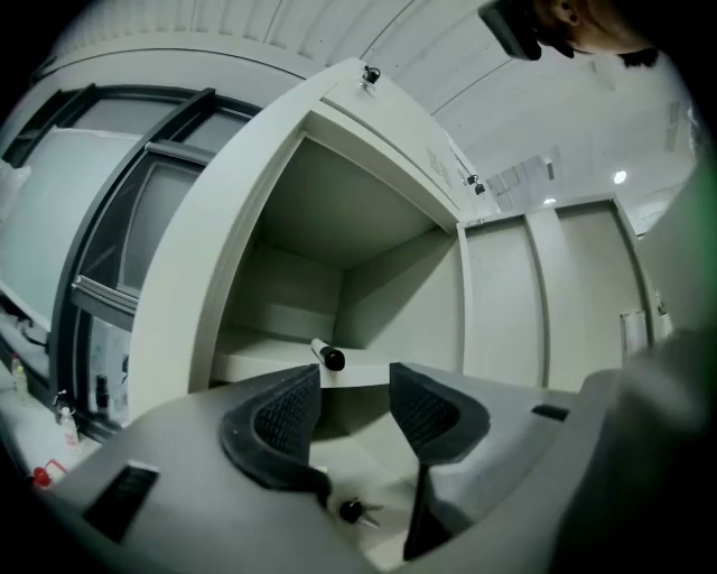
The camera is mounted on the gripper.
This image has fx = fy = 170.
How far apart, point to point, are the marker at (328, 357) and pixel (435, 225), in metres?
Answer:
0.284m
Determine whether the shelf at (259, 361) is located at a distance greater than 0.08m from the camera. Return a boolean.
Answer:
true
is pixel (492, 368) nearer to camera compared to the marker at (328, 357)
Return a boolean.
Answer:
false
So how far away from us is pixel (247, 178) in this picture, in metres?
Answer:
0.073m
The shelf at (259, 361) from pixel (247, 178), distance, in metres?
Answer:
0.122m
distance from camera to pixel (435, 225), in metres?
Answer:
0.288m
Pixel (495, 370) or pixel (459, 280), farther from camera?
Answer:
pixel (459, 280)
